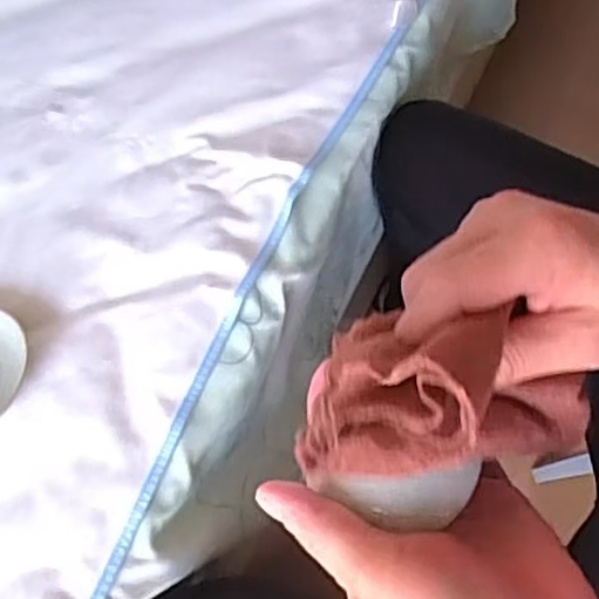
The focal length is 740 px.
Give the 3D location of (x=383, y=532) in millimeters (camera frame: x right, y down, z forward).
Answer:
(34, 90, 309)

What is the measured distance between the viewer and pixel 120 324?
55.9cm

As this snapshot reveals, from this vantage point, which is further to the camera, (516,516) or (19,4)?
(19,4)

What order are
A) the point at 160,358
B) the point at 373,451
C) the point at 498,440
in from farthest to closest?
the point at 160,358 > the point at 498,440 > the point at 373,451

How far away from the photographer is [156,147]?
615 millimetres

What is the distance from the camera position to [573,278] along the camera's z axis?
29.3cm

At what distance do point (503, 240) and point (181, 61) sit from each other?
43.6 centimetres

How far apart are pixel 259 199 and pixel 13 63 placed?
0.275 metres

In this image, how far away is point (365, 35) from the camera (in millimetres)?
643

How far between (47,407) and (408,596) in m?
0.337

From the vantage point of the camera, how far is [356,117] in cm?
62.4

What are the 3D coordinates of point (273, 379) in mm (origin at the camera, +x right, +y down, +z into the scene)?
(-21, 65, 648)

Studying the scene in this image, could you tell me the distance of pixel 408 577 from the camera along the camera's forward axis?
11.28 inches

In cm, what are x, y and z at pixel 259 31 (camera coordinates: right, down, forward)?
(-3.6, -24.3, 64.7)

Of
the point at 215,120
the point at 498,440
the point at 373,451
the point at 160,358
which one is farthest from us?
the point at 215,120

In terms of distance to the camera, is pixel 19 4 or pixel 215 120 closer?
pixel 215 120

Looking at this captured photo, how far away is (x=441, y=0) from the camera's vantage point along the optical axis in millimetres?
702

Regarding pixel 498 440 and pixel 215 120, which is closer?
pixel 498 440

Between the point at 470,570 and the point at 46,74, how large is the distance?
0.550 meters

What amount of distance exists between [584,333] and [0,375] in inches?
16.09

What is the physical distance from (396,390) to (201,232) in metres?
0.337

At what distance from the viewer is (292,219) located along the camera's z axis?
58.5 centimetres

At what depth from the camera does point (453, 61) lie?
836 mm
